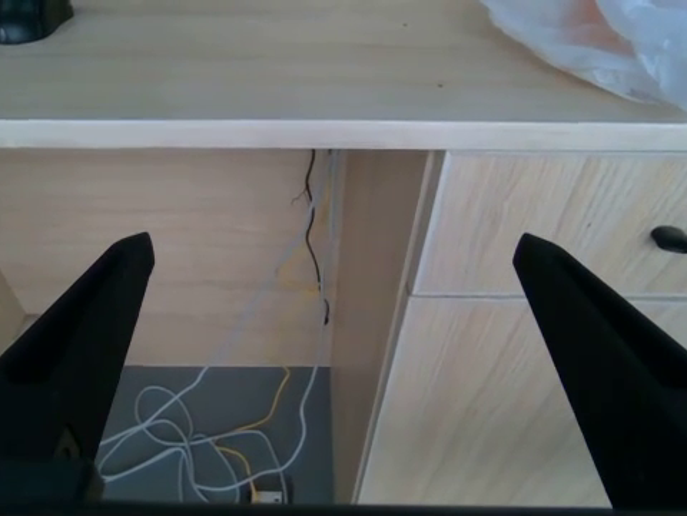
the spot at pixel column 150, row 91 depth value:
28.3 centimeters
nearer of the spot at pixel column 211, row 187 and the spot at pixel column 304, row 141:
the spot at pixel column 304, row 141
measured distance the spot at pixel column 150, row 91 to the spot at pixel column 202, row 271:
70.1 centimeters
